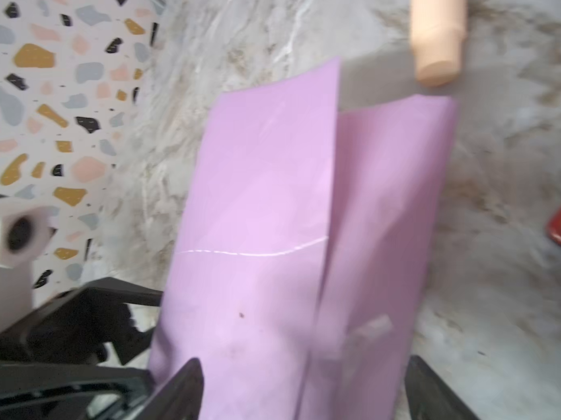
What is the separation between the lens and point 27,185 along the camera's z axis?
1.961 ft

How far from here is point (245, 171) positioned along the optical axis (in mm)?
148

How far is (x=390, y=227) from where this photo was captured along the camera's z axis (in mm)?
103

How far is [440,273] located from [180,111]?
0.43 meters

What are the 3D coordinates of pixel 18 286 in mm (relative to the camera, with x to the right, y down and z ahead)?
(-164, 46, 186)

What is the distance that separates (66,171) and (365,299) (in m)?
0.73

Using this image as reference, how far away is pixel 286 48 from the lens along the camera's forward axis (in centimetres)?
29.6

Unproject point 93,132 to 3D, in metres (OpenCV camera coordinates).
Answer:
(-0.411, -0.161, 0.649)

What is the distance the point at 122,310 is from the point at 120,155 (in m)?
0.48

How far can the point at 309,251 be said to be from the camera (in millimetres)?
112

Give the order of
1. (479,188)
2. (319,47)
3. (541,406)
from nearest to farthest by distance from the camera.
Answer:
(541,406) < (479,188) < (319,47)

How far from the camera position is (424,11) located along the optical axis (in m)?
0.16

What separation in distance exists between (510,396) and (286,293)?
117mm

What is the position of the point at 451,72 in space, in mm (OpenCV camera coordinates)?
(104, -78, 157)

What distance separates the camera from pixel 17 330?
176 millimetres

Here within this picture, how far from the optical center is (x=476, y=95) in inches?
6.11

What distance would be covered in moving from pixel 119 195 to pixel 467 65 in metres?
0.59

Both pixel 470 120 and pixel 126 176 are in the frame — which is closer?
pixel 470 120

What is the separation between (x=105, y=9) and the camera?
62.5cm

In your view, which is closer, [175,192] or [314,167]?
[314,167]

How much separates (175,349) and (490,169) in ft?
0.66

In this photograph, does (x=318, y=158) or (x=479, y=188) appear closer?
(x=318, y=158)

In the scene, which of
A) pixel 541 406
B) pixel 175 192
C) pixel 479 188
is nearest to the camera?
pixel 541 406
